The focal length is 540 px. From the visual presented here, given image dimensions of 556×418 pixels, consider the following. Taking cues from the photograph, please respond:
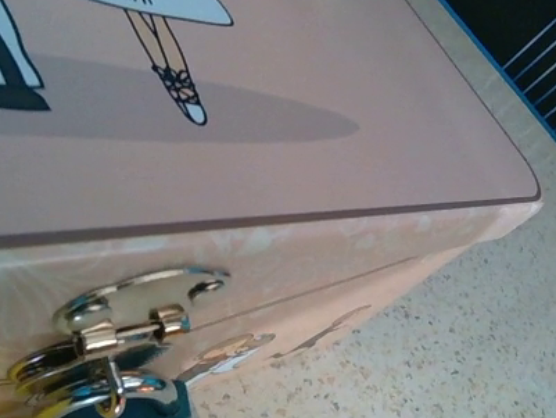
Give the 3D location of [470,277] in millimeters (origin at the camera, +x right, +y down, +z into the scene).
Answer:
(99, 35, 271)

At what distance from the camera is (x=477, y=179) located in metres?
0.119

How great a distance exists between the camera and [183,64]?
0.084 m

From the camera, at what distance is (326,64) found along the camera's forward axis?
0.366 feet

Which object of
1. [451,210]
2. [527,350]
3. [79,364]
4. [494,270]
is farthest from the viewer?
[494,270]

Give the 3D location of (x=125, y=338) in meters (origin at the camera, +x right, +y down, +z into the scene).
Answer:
(-0.021, 0.018, 0.075)

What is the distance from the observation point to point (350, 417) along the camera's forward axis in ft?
0.558

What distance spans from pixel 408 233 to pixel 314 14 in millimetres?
54

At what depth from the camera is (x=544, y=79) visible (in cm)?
59.2

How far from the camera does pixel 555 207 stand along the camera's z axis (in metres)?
0.412

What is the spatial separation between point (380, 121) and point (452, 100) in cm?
3.6

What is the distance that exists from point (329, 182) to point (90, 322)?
42mm

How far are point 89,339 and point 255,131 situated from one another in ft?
0.128

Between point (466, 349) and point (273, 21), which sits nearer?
point (273, 21)

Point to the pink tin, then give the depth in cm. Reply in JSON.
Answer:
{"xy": [266, 154], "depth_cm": 8.3}

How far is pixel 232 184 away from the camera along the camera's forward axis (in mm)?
74

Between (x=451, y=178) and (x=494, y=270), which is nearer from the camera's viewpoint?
(x=451, y=178)

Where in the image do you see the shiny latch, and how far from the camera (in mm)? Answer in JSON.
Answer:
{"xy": [129, 314], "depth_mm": 73}

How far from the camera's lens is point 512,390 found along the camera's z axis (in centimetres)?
23.1
